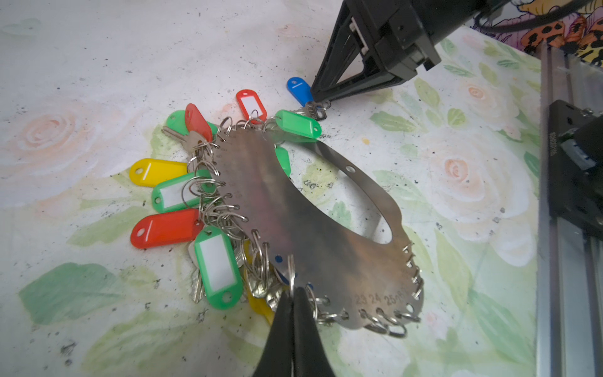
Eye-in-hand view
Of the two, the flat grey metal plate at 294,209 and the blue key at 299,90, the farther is the blue key.
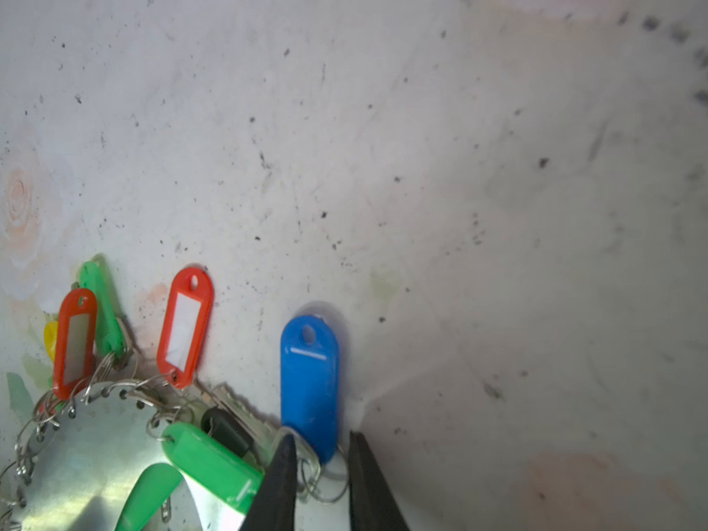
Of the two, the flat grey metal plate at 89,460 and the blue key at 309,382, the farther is the flat grey metal plate.
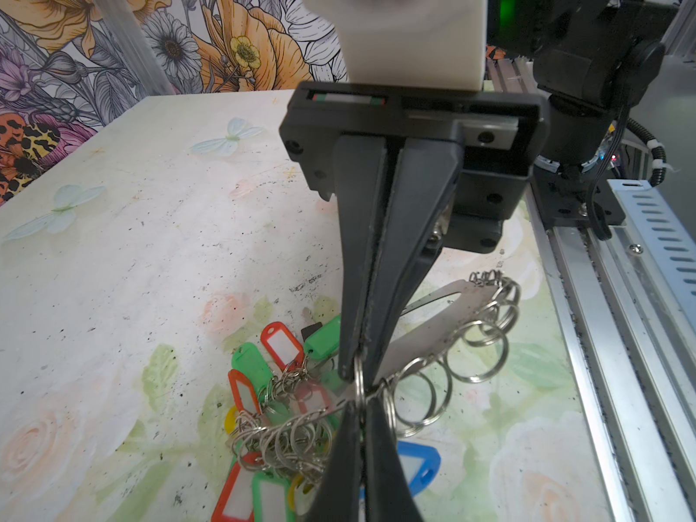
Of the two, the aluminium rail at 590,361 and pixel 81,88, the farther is pixel 81,88.
